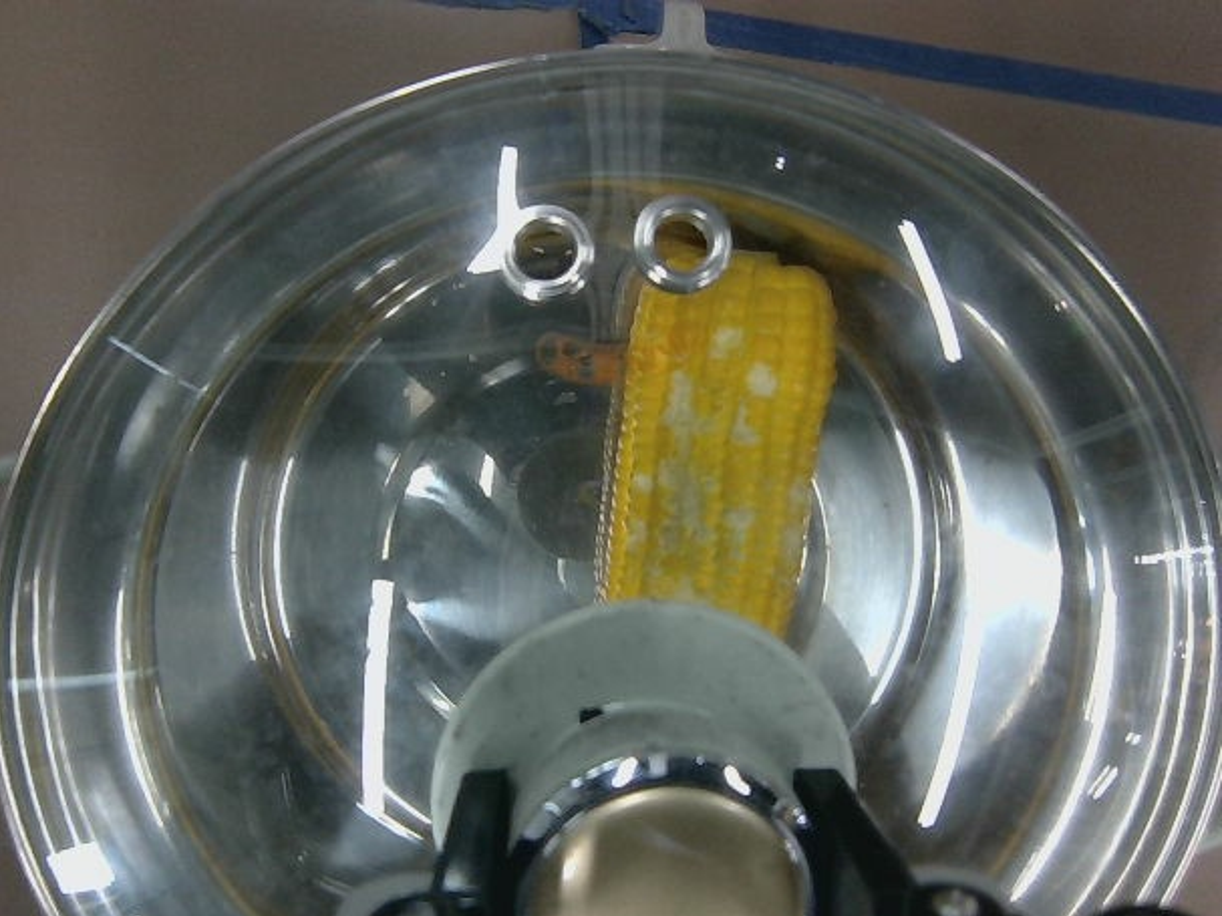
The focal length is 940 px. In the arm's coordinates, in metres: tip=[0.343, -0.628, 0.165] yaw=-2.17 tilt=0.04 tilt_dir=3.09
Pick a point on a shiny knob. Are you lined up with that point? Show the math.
Shiny knob: at (659, 884)
Where the gripper would land: (650, 820)
Error right in the picture ≈ -0.001 m
Error up in the picture ≈ 0.007 m (as if seen from straight overhead; perspective puts the point's pixel below the landing spot)
Picture right, in the arm's axes = (cos(yaw), sin(yaw)) = (cos(-2.17), sin(-2.17)) = (-0.564, -0.826)
Picture up, in the arm's axes = (-sin(yaw), cos(yaw)) = (0.826, -0.564)
Move = error right · picture right + error up · picture up = -0.001 · (-0.564, -0.826) + 0.007 · (0.826, -0.564) = (0.006, -0.003) m
Goal = tip + move = (0.343, -0.628) + (0.006, -0.003) = (0.349, -0.631) m
Length of the move = √(0.006² + (-0.003)²) = 0.007 m
Lined up (within 0.02 m)? 0.007 < 0.02, so yes
